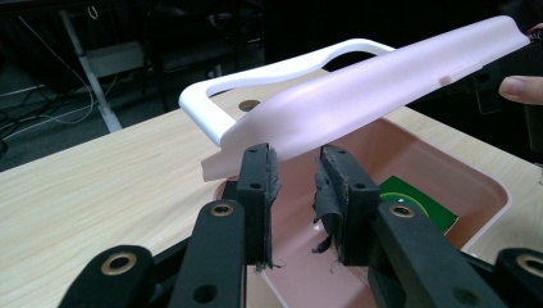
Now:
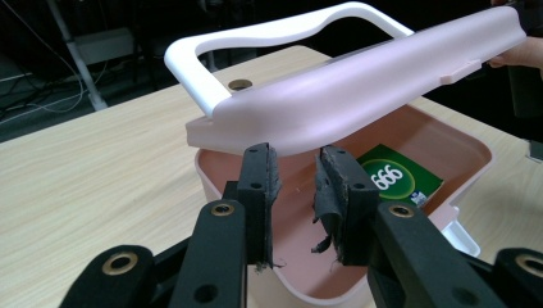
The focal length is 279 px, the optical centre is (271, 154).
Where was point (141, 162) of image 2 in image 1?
[154, 187]
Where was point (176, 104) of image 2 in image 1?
[187, 126]
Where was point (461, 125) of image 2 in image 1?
[472, 149]
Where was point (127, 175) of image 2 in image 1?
[141, 200]
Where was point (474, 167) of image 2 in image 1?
[489, 205]
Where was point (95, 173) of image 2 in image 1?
[110, 198]
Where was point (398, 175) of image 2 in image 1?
hidden
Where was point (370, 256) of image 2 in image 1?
on the gripper
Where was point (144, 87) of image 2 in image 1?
[152, 99]
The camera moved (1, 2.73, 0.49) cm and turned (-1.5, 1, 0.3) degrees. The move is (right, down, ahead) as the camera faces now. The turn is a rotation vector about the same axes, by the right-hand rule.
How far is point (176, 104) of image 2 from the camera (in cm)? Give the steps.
Match in image 1: (187, 126)
Lens distortion: small
With the camera's turn undone = (187, 126) rotated by (1.5, -1, -0.3) degrees = (181, 119)
Parallax in y = 119 - 104 = 15 px
Pixels from centre = 119 - 154 = -35 px
Depth = (focal length * move down - pixels from centre * move ahead) / parallax = (279 * 2.73 - (-35) * 0.49) / 15 = (761.67 - (-17.15)) / 15 = 778.82 / 15 = 51.9 cm
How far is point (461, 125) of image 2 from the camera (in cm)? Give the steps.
Match in image 1: (472, 149)
Lens distortion: small
With the camera's turn undone = (472, 149) rotated by (1.5, -1, -0.3) degrees = (465, 141)
Parallax in y = 141 - 125 = 16 px
Pixels from centre = 141 - 154 = -13 px
Depth = (focal length * move down - pixels from centre * move ahead) / parallax = (279 * 2.73 - (-13) * 0.49) / 16 = (761.67 - (-6.37)) / 16 = 768.04 / 16 = 48.0 cm
